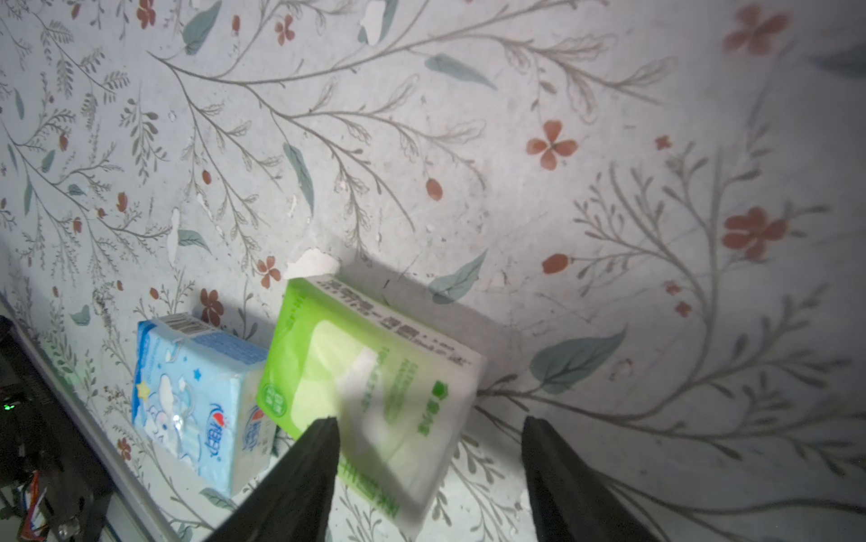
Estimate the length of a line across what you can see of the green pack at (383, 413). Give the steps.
Physical size ≈ 7.0 cm
Opposite edges: (268, 353), (453, 450)
Size in the image = √((453 - 268)² + (450 - 353)²) = 209 px
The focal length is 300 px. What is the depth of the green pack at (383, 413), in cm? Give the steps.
Depth = focal length · physical size / size in the image = 300 · 7.0 / 209 = 10.0 cm
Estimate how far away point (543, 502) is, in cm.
8.4
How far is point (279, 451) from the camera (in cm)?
14.9
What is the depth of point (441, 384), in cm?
8.7
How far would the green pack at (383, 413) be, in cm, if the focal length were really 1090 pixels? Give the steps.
Depth = focal length · physical size / size in the image = 1090 · 7.0 / 209 = 36.5 cm
